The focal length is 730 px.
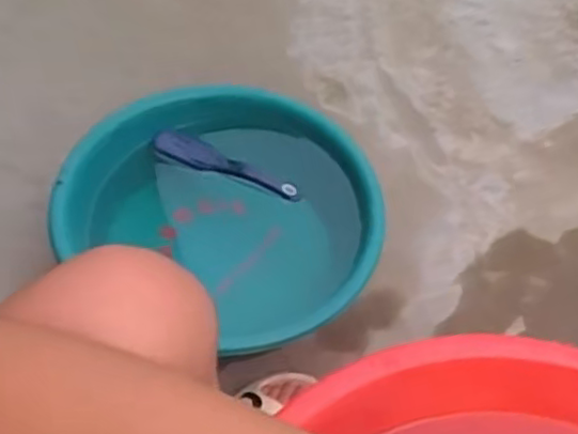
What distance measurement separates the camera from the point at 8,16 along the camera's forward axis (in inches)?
46.89

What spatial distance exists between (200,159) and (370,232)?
9.15 inches

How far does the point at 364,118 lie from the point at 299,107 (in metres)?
0.223

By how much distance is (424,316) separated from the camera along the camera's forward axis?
87.3 cm

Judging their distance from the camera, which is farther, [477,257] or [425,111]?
[425,111]

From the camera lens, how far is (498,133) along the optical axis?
1.079m

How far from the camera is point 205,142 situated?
905mm

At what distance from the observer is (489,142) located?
41.90 inches

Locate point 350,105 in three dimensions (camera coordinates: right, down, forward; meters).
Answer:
(0.091, -0.165, 1.074)

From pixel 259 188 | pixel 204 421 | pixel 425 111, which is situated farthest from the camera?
pixel 425 111

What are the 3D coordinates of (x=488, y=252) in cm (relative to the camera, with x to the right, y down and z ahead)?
(25.7, 4.6, 93.3)

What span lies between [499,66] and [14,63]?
75.5 centimetres

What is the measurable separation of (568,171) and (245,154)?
1.565ft

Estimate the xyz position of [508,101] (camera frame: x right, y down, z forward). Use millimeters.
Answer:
(336, -178, 1115)

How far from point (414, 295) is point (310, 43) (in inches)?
18.38

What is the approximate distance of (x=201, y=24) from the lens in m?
1.234

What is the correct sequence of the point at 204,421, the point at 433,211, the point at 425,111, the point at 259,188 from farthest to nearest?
the point at 425,111 > the point at 433,211 > the point at 259,188 > the point at 204,421

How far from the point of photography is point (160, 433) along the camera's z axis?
0.255m

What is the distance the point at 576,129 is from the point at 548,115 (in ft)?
0.149

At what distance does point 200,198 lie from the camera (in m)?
0.886

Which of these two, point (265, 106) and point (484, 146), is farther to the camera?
point (484, 146)

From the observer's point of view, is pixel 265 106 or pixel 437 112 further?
pixel 437 112

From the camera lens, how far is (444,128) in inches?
41.88
